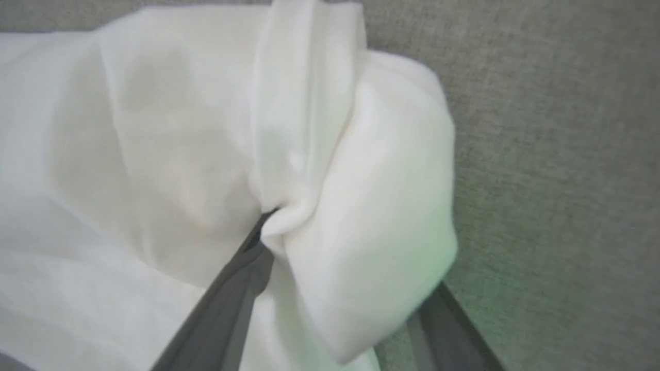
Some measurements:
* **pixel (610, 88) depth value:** 7 centimetres
